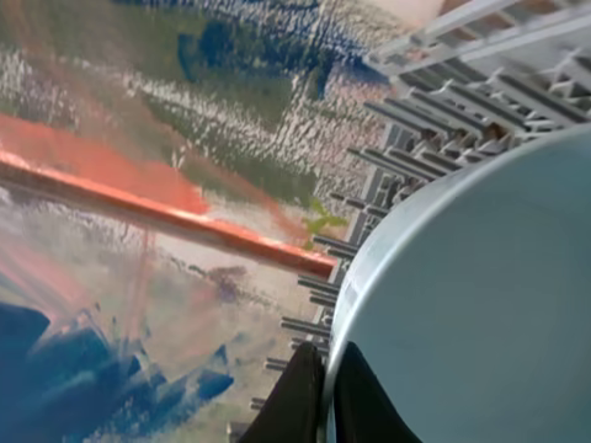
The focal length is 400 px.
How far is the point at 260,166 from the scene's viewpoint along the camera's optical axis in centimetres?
55.0

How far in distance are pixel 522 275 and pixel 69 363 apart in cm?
60.0

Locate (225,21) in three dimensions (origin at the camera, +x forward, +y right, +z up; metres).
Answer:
(0.500, -0.086, 0.248)

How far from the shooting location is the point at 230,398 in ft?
2.04

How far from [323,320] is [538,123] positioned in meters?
0.33

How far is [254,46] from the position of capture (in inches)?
20.17

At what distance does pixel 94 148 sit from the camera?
1.653ft

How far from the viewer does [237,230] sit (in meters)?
0.57

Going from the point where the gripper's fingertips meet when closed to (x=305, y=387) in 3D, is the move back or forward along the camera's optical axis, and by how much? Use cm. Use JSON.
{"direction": "back", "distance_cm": 2.3}

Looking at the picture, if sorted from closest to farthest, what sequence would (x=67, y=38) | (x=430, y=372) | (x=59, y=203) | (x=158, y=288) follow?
(x=430, y=372)
(x=67, y=38)
(x=59, y=203)
(x=158, y=288)

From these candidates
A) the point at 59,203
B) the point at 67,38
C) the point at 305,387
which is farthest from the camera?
the point at 59,203

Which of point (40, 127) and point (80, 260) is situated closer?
point (40, 127)

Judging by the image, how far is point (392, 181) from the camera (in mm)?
471

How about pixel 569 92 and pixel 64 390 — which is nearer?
pixel 569 92

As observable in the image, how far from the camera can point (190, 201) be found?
0.54 m

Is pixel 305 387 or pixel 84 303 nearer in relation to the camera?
pixel 305 387

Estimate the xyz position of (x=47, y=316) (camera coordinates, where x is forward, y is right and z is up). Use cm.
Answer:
(53.7, -32.2, -12.4)

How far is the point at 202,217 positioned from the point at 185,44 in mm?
218

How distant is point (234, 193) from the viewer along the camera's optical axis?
0.55 meters

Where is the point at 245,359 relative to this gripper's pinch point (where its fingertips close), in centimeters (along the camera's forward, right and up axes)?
(51.7, -8.0, -17.7)

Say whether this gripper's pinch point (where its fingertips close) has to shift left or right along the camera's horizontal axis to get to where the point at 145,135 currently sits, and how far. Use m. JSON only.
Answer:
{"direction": "left", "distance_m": 0.192}

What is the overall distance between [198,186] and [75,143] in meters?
0.15

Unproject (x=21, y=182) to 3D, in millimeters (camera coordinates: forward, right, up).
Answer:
(497, -328, 46)

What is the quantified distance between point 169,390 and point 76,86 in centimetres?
43.0

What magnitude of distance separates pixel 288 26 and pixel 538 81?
322 mm

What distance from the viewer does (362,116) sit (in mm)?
558

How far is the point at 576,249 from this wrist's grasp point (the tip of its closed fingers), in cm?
9.4
